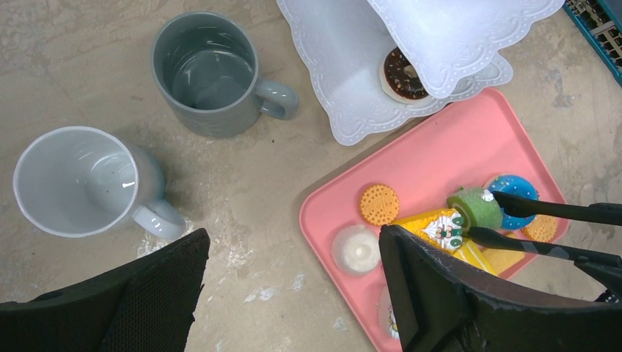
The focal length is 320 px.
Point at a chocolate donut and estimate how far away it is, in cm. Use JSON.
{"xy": [398, 73], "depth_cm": 35.2}
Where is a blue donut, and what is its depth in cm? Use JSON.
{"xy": [508, 183], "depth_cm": 37.1}
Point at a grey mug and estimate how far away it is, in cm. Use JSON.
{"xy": [214, 91], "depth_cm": 34.5}
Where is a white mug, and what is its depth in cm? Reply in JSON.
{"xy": [89, 179], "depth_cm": 31.4}
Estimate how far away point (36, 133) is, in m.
0.316
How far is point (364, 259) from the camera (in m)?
0.332
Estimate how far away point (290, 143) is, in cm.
35.9
